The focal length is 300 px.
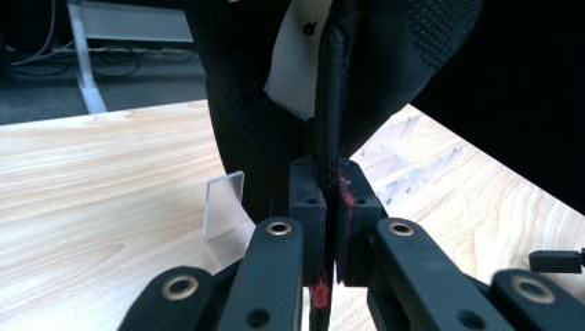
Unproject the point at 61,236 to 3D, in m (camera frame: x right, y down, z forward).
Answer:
(-0.168, 0.051, 0.215)

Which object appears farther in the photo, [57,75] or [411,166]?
[57,75]

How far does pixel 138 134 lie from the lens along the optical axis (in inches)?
12.49

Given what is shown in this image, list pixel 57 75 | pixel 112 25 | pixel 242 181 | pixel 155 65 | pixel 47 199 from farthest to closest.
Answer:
pixel 155 65, pixel 57 75, pixel 112 25, pixel 47 199, pixel 242 181

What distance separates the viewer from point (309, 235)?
0.080m

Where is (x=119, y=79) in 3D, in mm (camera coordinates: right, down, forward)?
(-912, -455, 1564)

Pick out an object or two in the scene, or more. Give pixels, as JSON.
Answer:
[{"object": "white label", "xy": [297, 76]}]

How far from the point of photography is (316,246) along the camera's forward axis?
0.264 ft

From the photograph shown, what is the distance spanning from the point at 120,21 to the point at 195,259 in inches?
58.55

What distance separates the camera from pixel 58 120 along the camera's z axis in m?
0.302

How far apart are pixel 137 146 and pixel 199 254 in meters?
0.143

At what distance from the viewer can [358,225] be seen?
7.9cm

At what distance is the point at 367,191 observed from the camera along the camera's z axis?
0.284ft

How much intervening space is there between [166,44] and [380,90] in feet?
6.802

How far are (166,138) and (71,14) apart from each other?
1.291 m

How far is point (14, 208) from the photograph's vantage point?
0.222 meters

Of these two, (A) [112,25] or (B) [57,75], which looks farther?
(B) [57,75]

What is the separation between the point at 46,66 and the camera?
57.43 inches
